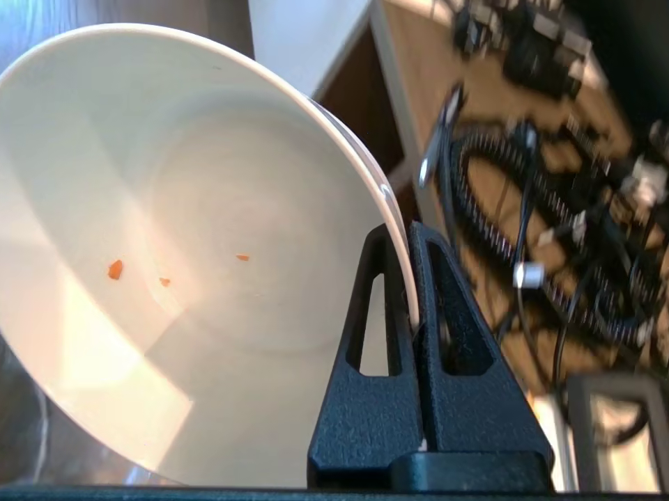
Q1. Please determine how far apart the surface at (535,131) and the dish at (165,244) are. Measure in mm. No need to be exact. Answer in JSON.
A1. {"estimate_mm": 309}

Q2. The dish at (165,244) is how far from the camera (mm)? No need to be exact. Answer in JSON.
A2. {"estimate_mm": 176}

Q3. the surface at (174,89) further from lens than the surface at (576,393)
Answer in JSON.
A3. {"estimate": false}

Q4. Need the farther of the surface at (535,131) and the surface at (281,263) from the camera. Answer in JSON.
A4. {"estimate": "surface at (535,131)"}

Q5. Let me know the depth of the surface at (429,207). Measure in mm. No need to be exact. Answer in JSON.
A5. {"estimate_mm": 322}

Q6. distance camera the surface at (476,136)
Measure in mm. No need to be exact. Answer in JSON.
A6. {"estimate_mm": 335}

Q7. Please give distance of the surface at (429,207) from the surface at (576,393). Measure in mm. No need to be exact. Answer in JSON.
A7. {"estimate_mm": 164}

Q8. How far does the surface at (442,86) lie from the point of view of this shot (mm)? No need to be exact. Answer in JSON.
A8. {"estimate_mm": 370}

